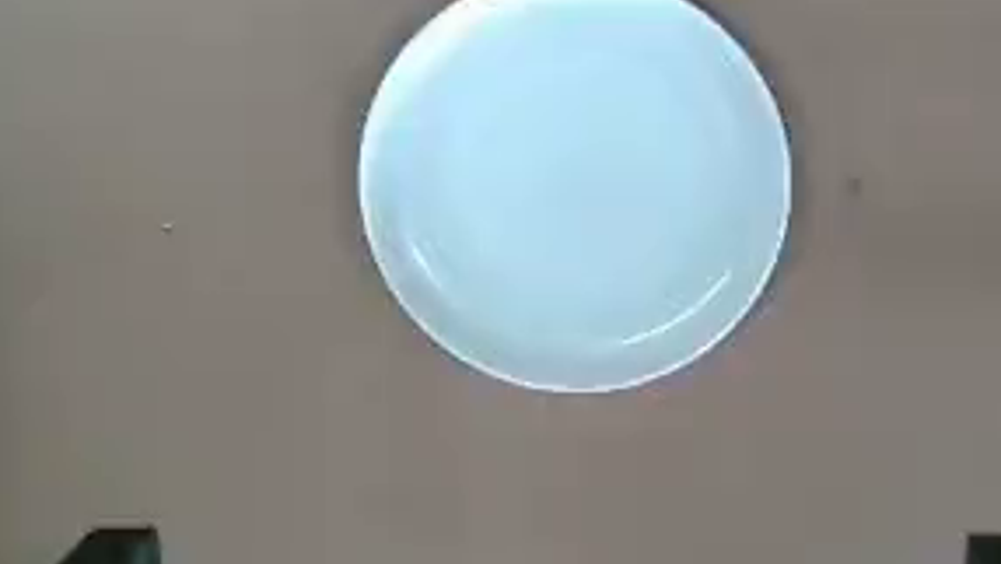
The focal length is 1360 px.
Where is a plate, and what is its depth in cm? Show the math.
Pixel: (579, 155)
Edges: (362, 180), (789, 180)
Size in the image = 789 - 362 = 427 px
Actual size ≈ 18.4 cm
Distance from the camera = focal length * actual size / size in the image = 1360 * 18.4 / 427 = 58.6 cm
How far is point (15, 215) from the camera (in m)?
0.611
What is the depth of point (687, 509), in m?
0.625
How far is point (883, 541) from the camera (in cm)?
62.6
